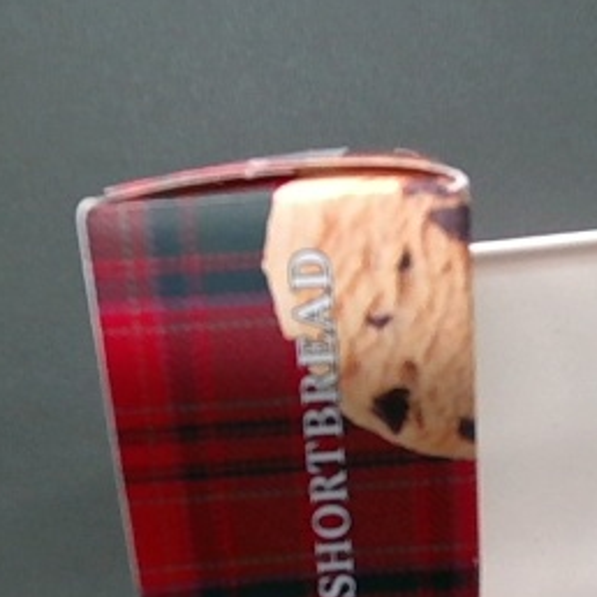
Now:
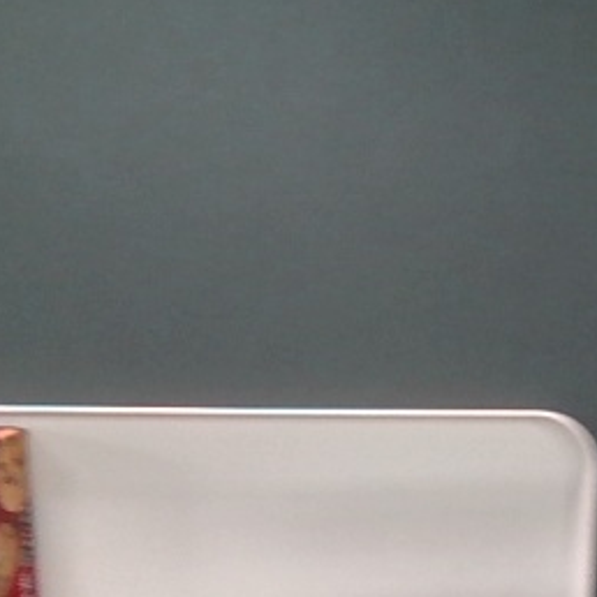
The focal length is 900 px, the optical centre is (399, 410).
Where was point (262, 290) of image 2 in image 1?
out of view
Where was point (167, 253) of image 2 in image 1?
out of view
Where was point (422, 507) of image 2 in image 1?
out of view
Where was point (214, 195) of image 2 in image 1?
out of view
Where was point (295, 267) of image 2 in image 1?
out of view
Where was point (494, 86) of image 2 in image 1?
out of view
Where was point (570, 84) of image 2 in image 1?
out of view
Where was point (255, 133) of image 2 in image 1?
out of view
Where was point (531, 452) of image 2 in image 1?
out of view
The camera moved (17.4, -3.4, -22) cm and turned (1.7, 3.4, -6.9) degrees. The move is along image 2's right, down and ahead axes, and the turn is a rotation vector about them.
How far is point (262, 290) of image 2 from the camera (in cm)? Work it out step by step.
Match in image 1: out of view, so can't triangulate
Estimated depth ≈ 47.6 cm
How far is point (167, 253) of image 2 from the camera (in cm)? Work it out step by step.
Match in image 1: out of view, so can't triangulate
Estimated depth ≈ 47.0 cm
